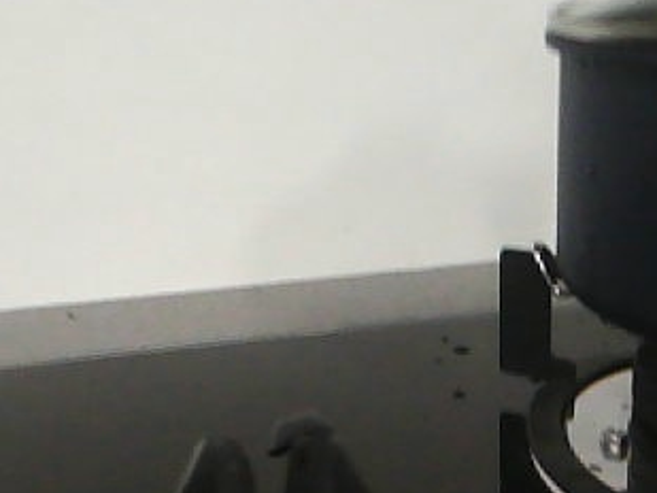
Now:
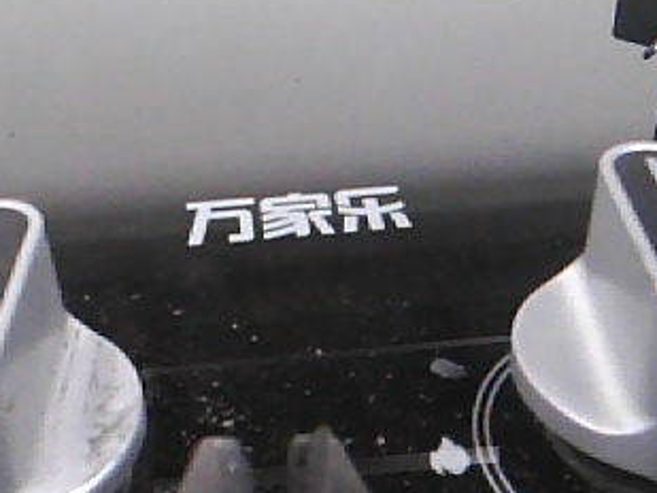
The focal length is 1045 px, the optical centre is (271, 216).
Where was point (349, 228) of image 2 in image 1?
out of view
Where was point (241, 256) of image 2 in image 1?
out of view
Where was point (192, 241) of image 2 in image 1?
out of view
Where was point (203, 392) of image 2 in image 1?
out of view
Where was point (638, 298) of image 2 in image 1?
out of view
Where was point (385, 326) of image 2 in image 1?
out of view
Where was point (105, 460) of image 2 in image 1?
out of view
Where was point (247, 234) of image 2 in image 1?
out of view
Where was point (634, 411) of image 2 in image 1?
out of view
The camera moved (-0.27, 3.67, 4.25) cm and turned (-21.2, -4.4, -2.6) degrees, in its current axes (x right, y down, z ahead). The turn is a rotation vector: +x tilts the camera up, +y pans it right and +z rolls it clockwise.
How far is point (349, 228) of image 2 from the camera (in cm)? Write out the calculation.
In image 1: out of view, so can't triangulate
Depth by eye ≈ 22.1 cm
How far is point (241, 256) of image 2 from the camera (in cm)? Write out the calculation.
In image 1: out of view, so can't triangulate
Depth by eye ≈ 21.5 cm
